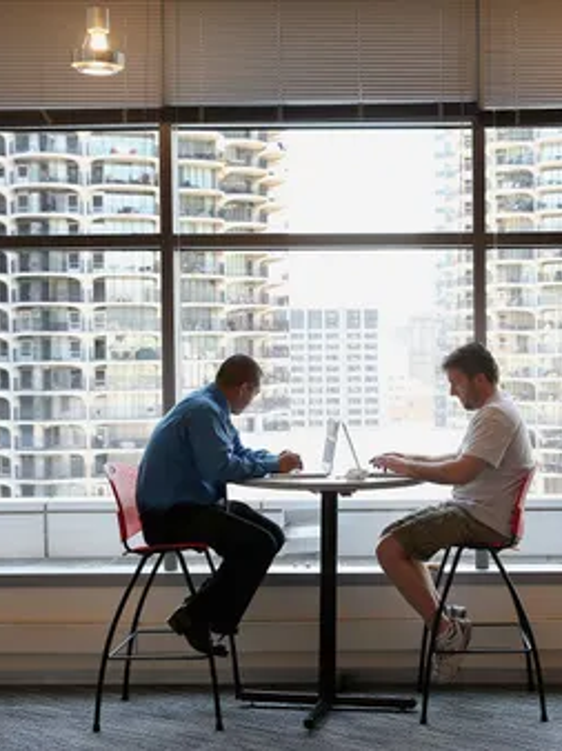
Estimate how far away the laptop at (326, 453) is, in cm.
612.9
